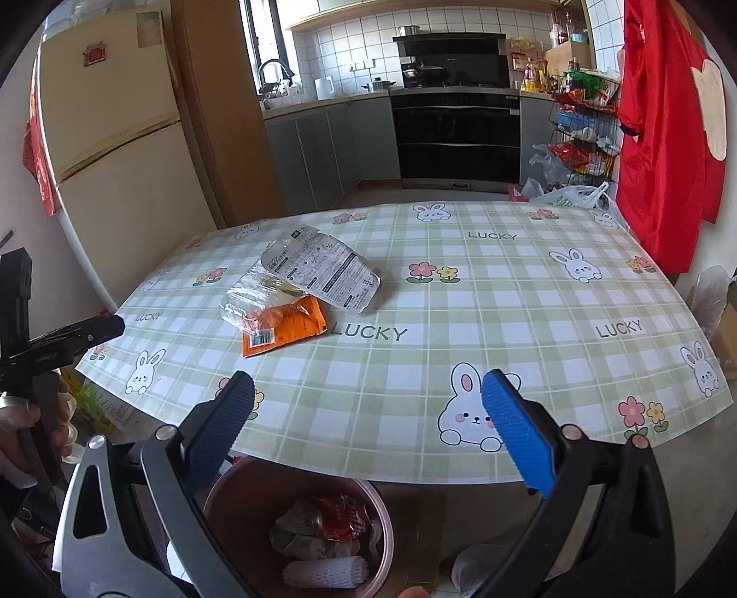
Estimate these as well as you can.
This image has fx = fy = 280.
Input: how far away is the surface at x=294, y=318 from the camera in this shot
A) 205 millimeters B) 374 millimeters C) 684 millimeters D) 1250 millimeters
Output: B
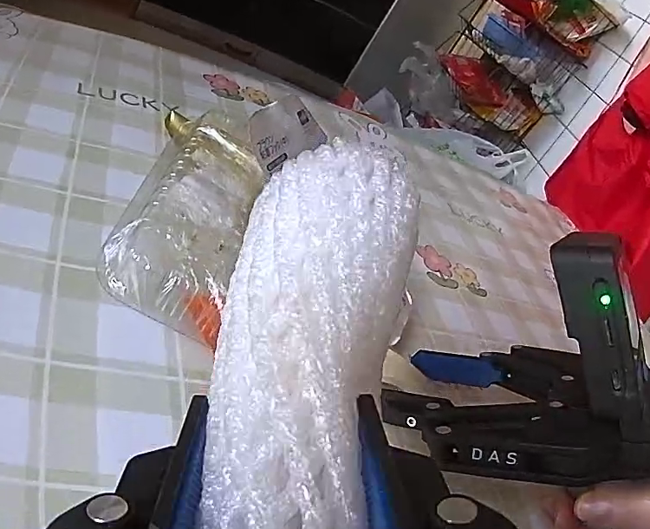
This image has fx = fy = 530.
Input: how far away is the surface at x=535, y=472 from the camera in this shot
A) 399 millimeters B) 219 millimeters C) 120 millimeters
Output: B
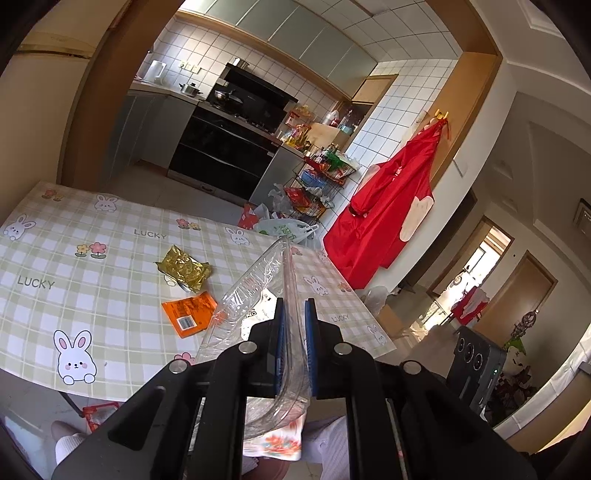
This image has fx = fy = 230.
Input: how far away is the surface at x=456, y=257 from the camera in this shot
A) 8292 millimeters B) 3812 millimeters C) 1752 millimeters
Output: B
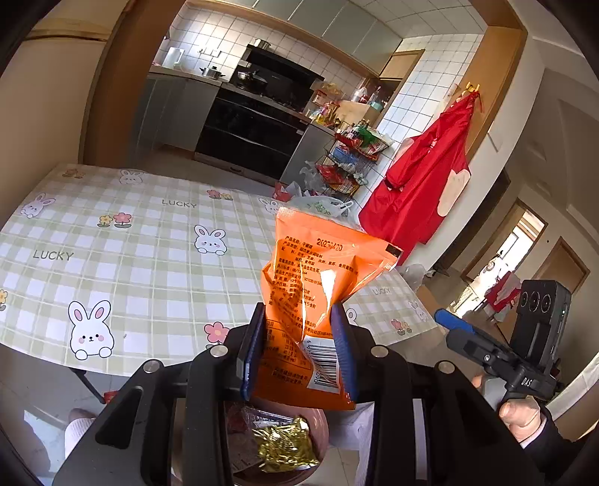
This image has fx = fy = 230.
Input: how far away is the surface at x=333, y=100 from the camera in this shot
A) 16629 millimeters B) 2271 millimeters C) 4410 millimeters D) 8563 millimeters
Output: B
